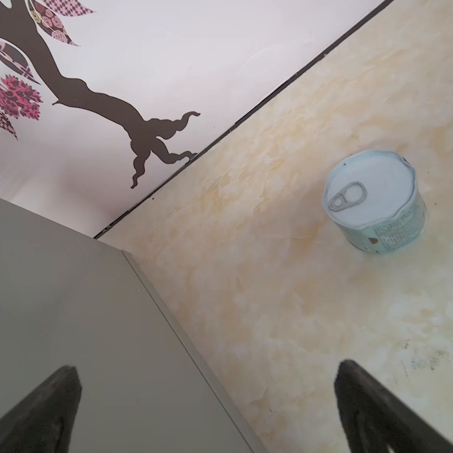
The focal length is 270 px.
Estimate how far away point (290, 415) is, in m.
0.26
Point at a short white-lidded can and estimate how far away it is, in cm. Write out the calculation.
Position in the image: (373, 203)
Edges: (354, 155), (395, 250)
Size in pixels = √((395 - 354)² + (250 - 155)²) = 103 px
Actual size ≈ 9.1 cm
Distance from the camera = focal length × actual size / size in pixels = 270 × 9.1 / 103 = 23.9 cm
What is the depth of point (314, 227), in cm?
32.1
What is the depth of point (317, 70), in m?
0.42
